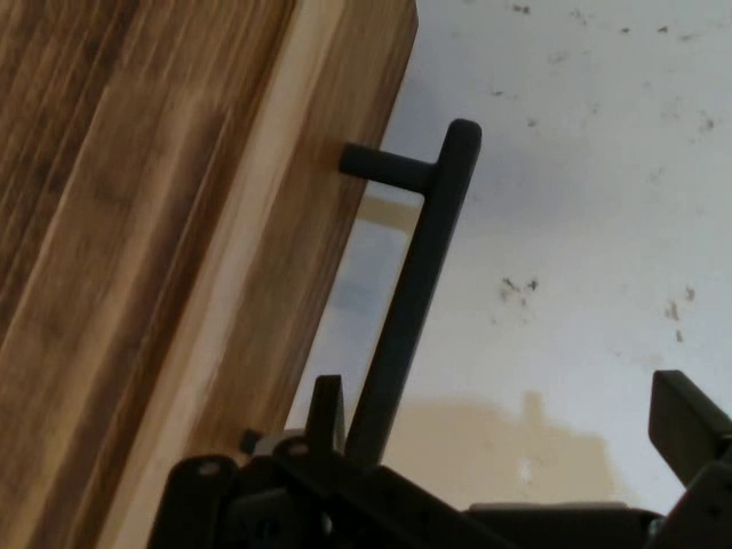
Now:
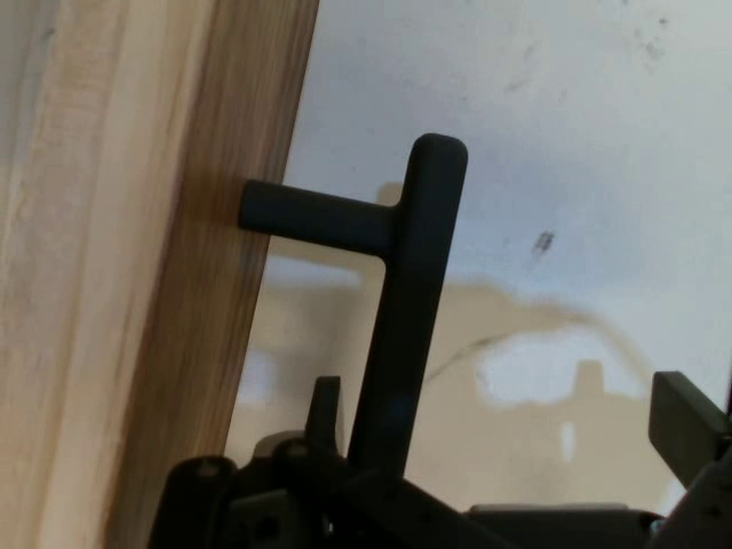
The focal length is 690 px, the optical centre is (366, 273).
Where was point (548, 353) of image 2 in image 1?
out of view
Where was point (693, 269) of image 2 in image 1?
out of view
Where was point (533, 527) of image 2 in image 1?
on the gripper
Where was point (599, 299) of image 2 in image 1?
out of view
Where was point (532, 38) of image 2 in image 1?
out of view
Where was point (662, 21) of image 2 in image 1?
out of view
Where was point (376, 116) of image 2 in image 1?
out of view
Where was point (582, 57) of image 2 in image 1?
out of view
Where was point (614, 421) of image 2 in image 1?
out of view
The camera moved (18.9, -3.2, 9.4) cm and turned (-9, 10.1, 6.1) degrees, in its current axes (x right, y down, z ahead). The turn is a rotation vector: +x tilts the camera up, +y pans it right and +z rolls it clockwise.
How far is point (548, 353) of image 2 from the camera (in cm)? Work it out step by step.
Same point in image 1: out of view, so can't triangulate
Depth by eye ≈ 24.3 cm
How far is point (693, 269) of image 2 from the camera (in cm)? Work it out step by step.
Same point in image 1: out of view, so can't triangulate
Depth by eye ≈ 24.4 cm
